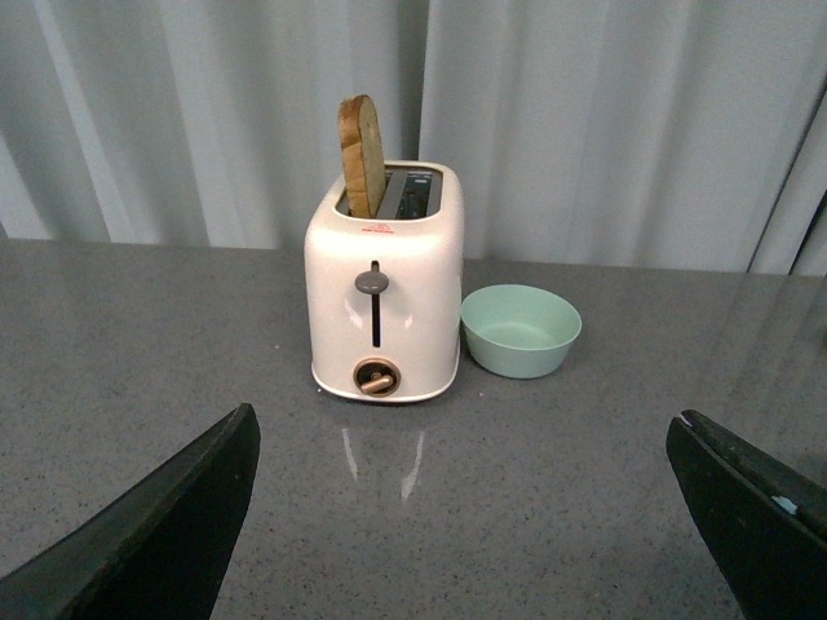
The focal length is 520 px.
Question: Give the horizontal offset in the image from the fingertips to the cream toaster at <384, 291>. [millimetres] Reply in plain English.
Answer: Lining my fingers up with the cream toaster at <384, 291> takes a sideways move of 30 millimetres left.

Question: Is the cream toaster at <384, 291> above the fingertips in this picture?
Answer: Yes.

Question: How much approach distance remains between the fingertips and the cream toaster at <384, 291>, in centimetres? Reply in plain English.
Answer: To be level with the cream toaster at <384, 291>, the gripper must still advance 26.7 centimetres.

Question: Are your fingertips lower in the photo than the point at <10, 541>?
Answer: No.

